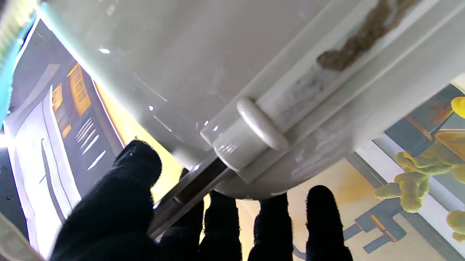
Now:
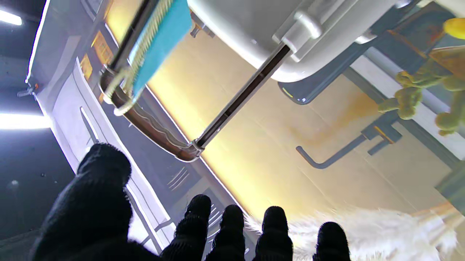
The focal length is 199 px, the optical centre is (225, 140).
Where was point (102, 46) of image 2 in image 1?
[78, 78]
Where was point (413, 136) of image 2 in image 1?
[421, 236]
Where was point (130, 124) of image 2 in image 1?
[90, 168]
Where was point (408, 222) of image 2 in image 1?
out of view
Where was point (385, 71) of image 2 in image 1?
[383, 149]
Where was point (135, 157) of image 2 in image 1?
hidden
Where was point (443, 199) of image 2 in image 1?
out of view
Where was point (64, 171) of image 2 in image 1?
hidden
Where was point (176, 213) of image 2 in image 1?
out of view
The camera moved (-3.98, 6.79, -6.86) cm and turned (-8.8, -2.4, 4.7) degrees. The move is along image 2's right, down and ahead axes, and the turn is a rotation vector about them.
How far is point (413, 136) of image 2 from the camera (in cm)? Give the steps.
In image 1: (421, 236)
Lens distortion: too large to triangulate
Estimated depth: about 31.3 cm
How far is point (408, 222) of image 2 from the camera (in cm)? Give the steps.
In image 1: out of view, so can't triangulate
Estimated depth: about 31.9 cm
